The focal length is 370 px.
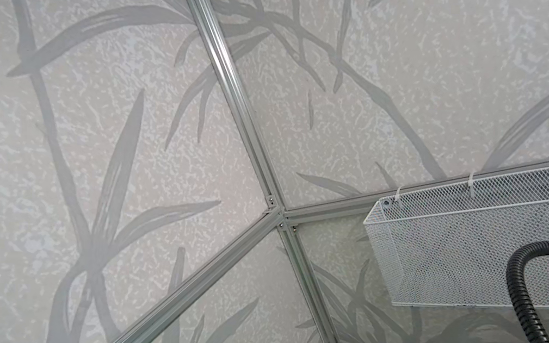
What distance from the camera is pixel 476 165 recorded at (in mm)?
629

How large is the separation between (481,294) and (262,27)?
2.016ft

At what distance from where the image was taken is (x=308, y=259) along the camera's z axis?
2.992 feet

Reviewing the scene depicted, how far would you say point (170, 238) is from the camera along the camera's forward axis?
66.9 cm

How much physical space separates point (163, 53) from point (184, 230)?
0.32 meters

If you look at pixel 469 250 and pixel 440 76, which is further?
pixel 440 76

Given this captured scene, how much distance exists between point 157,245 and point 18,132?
256 mm

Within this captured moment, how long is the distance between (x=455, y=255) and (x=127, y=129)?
59.0 cm

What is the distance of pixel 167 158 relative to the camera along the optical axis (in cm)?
70.0

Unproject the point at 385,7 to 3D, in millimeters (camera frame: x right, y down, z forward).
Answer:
(183, -244, 635)

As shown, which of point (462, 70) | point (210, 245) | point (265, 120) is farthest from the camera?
point (265, 120)

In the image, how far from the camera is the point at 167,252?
66.0 centimetres

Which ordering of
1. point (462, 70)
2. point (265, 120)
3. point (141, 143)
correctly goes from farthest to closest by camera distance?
1. point (265, 120)
2. point (141, 143)
3. point (462, 70)

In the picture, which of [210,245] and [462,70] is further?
[210,245]

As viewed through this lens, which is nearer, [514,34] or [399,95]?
[514,34]

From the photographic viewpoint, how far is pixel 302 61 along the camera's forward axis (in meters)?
0.75

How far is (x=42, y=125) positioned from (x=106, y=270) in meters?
0.22

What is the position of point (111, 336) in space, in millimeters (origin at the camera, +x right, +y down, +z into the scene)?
(-257, 245, 555)

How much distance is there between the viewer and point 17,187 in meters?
0.51

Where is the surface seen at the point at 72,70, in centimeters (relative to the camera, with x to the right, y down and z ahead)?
(-31.0, -14.0, 60.0)

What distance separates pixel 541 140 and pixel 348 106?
1.048 feet

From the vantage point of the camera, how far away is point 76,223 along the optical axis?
55.6 centimetres

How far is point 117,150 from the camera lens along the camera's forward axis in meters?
0.63
